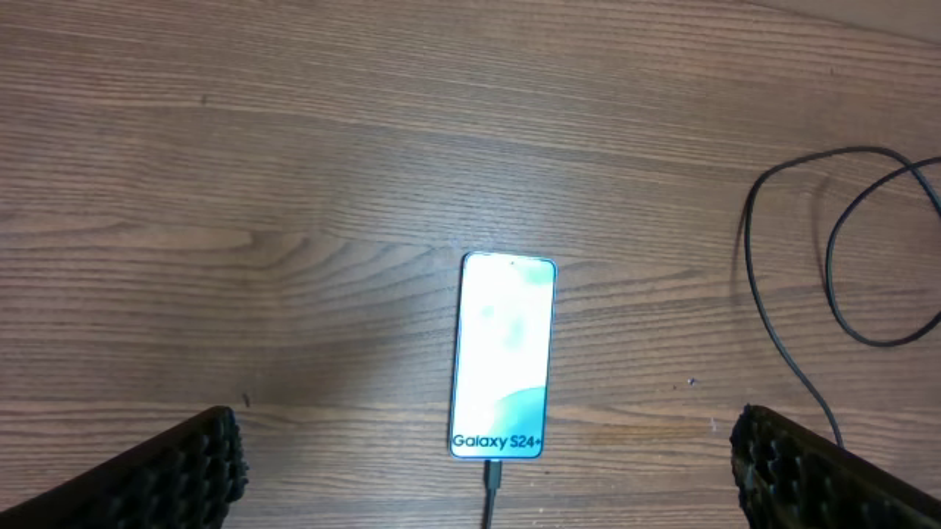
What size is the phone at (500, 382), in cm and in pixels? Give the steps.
Actual size ≈ 15.7 cm
Edges: (495, 457), (510, 255)
Size in pixels = √((510 − 495)² + (457 − 255)²) = 203 px
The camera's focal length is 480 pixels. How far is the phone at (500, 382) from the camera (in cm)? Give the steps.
Distance from the camera = focal length × actual size / size in pixels = 480 × 15.7 / 203 = 37.1 cm
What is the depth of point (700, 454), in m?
0.416
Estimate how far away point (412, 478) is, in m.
0.362
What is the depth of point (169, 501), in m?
0.069
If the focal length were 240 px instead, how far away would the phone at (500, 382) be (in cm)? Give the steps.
Distance from the camera = focal length × actual size / size in pixels = 240 × 15.7 / 203 = 18.6 cm
